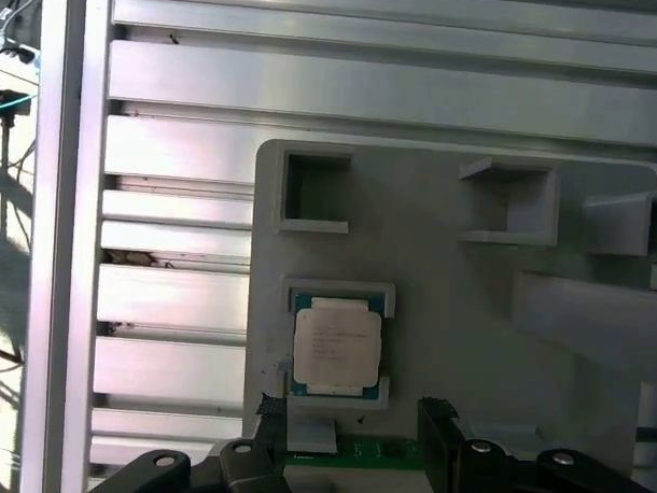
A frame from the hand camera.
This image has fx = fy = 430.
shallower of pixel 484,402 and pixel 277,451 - pixel 277,451
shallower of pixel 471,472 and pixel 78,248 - pixel 471,472
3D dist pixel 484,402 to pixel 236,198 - 17.3 centimetres
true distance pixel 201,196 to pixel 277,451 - 14.9 centimetres
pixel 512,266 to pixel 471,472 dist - 14.7 centimetres
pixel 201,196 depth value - 22.9 centimetres
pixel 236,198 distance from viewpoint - 22.9 centimetres
